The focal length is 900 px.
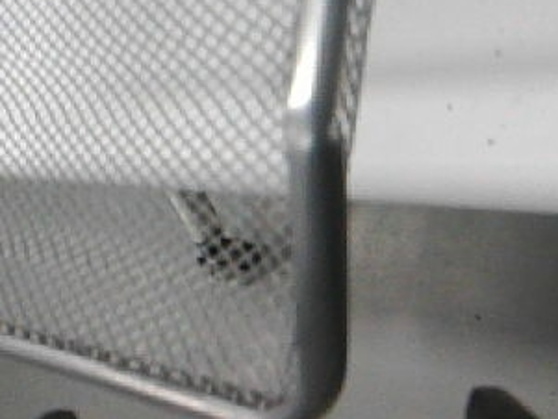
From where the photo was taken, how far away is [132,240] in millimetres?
227

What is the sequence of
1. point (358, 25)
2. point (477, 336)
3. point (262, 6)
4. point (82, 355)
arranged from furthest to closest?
point (477, 336) → point (262, 6) → point (82, 355) → point (358, 25)

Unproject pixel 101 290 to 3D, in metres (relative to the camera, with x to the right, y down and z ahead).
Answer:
(-0.044, 0.020, 0.224)

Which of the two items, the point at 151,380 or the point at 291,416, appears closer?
the point at 291,416

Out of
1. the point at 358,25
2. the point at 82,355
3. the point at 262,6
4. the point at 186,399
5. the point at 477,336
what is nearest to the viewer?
the point at 358,25

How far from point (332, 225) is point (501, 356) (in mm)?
861

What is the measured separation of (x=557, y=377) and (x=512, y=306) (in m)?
0.082

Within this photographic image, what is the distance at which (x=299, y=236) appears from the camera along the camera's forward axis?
11.7 cm

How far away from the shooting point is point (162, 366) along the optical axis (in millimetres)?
176

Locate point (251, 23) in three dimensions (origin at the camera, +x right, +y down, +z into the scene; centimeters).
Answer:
(-0.7, -4.6, 22.7)

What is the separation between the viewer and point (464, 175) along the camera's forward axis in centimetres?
23.2

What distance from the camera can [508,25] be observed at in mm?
226

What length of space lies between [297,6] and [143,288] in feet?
0.393

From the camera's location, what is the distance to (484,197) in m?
0.229

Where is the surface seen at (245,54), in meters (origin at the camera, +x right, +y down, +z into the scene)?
(-0.008, -0.038, 0.224)

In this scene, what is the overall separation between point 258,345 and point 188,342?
0.026m

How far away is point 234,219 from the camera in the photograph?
0.660ft

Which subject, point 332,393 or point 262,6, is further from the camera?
point 262,6

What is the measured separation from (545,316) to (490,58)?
73.6cm

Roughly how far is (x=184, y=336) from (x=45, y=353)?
0.107 feet

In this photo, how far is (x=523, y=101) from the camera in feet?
0.725

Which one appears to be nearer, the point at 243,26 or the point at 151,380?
the point at 151,380

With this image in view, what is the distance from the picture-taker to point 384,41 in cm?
25.3
